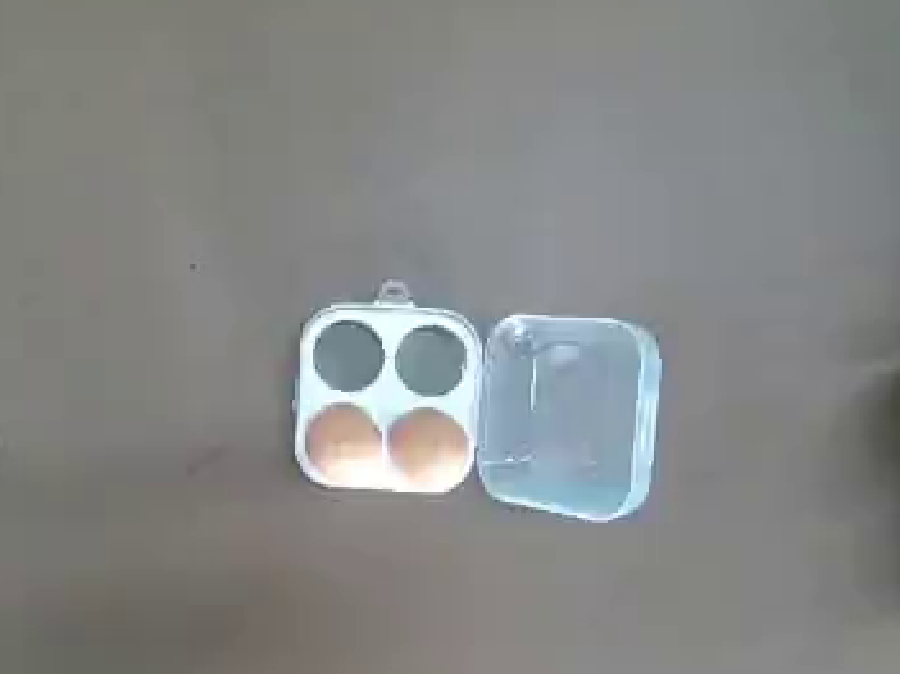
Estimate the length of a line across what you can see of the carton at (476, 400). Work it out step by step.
Physical size ≈ 19.5 cm
Opposite edges: (295, 377), (653, 424)
Size in pixels = √((653 − 295)² + (424 − 377)²) = 361 px
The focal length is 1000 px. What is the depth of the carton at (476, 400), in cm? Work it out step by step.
Depth = focal length × physical size / size in pixels = 1000 × 19.5 / 361 = 54.0 cm
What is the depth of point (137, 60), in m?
0.566
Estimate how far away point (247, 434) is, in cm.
58.4
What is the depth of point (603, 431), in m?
0.502
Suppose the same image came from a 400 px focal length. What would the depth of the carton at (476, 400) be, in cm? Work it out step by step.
Depth = focal length × physical size / size in pixels = 400 × 19.5 / 361 = 21.6 cm
